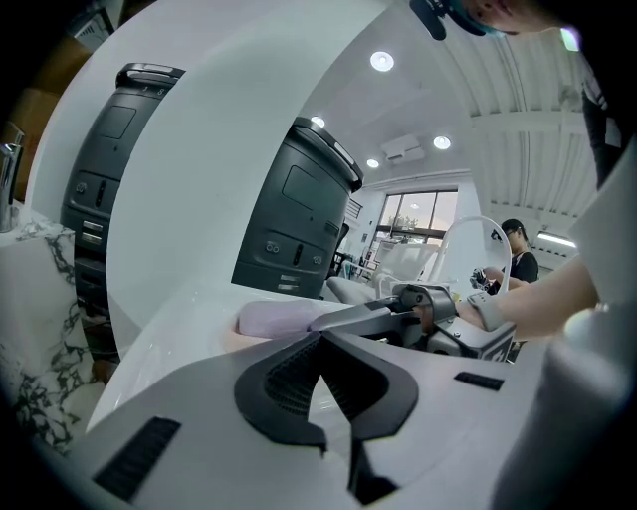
Estimate the camera's range to pixel (205,217). -> 16.8 centimetres
Estimate the camera's range to pixel (276,123). -> 17.8 centimetres
Estimate the camera's range to pixel (389,334). -> 12.6 centimetres
Estimate the camera's range to pixel (237,132). -> 15.7 centimetres
